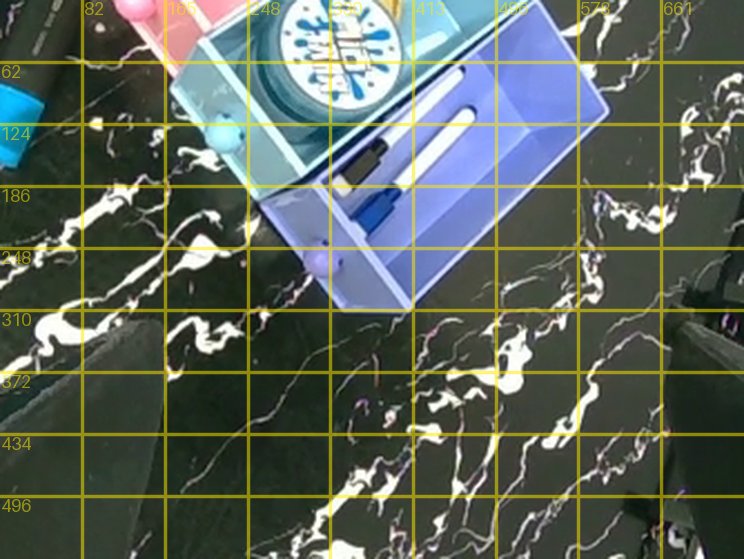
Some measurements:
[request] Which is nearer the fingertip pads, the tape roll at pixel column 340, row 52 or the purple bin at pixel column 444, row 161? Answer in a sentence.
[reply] Pretty sure it's the tape roll.
